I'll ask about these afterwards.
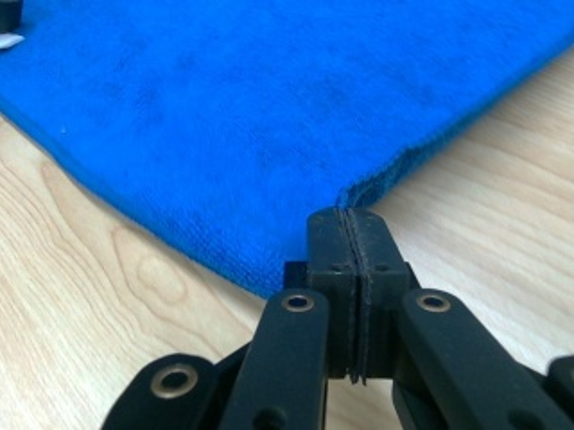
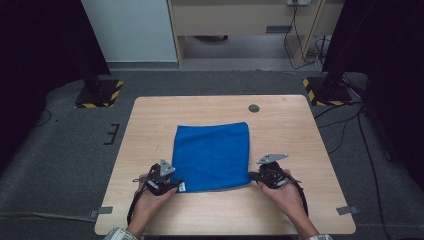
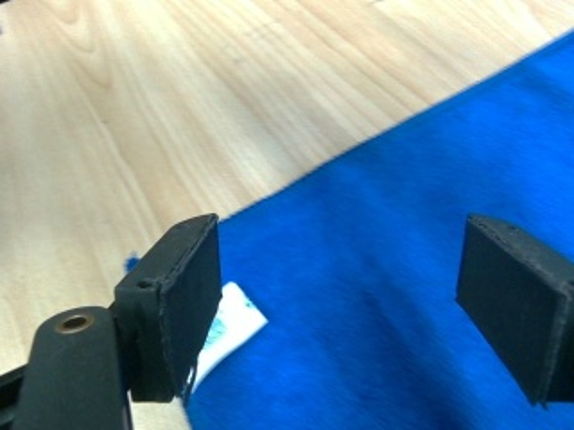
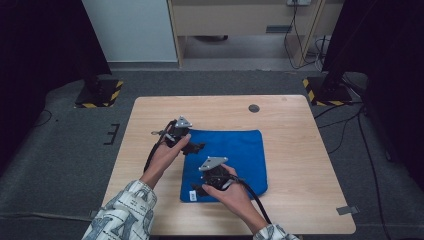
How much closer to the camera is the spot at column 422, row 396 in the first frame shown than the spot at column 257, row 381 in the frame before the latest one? 7.1 centimeters
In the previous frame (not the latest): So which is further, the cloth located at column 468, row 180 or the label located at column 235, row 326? the cloth
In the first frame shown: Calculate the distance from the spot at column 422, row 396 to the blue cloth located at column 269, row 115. 12.8 centimeters
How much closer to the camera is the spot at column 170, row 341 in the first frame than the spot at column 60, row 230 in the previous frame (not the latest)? 4.2 centimeters
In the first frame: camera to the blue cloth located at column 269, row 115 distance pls 16.5 centimeters
